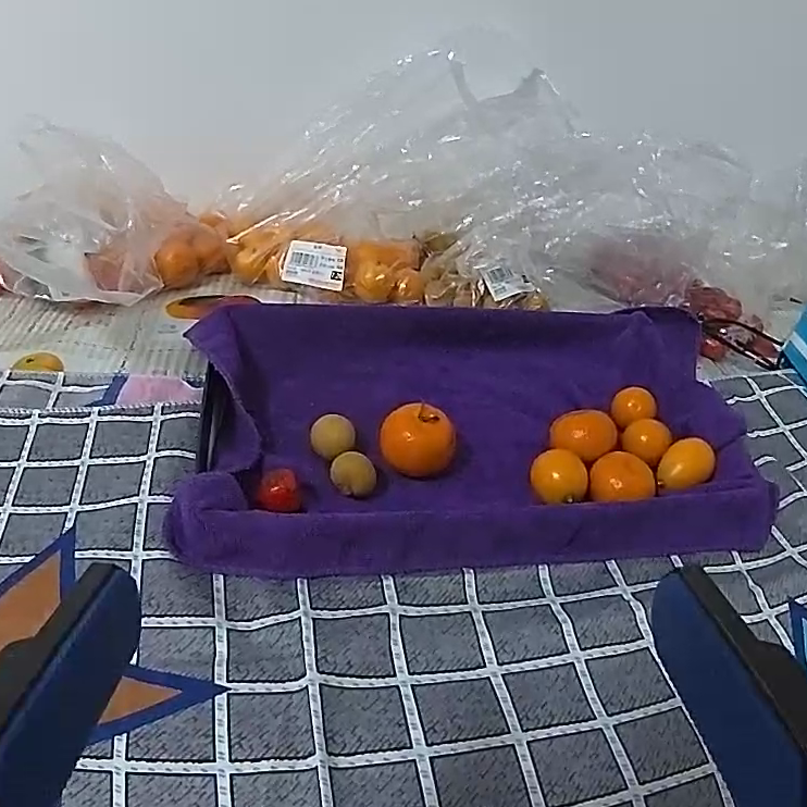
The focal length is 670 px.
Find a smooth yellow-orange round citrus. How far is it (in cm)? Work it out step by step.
Pixel: (585, 429)
Edges: (549, 435), (618, 435)
Span in pixels = 618 - 549 = 69 px
Physical span: about 4.3 cm
Distance = focal length * physical span / span in pixels = 670 * 4.3 / 69 = 41.8 cm
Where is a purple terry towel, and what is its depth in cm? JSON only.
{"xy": [501, 370], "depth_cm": 49.0}
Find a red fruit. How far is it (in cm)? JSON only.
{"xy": [277, 493], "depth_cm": 33.9}
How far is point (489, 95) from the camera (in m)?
0.579
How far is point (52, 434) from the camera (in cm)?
38.4
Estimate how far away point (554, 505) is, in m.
0.334
